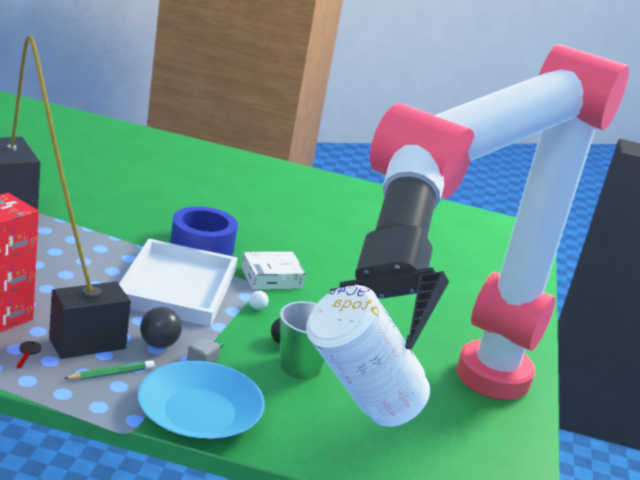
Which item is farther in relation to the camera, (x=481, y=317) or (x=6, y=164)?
(x=6, y=164)

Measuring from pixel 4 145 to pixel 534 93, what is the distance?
0.86 m

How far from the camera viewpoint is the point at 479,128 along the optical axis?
1.10 meters

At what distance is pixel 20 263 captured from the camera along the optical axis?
1283 millimetres

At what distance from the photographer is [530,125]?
1.14 meters

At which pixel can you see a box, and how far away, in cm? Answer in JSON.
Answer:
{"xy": [273, 270], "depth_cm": 152.8}

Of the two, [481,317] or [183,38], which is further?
[183,38]

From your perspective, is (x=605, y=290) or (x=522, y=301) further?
(x=605, y=290)

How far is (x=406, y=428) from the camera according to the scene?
1.27m

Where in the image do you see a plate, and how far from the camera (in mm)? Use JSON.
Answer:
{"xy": [201, 399], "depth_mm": 1247}

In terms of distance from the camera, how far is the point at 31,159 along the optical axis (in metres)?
1.53

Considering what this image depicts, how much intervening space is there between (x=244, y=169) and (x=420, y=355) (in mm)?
653

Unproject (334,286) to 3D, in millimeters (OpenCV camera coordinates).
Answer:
(23, 75, 1577)

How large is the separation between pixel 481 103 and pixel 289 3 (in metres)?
1.67

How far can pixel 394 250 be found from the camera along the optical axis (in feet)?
3.15

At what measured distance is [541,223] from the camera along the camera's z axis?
1.27 meters

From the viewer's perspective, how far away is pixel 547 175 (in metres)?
1.24

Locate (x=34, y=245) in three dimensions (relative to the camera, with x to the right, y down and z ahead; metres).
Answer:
(-0.375, 0.007, 1.290)

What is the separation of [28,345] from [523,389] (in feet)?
2.21
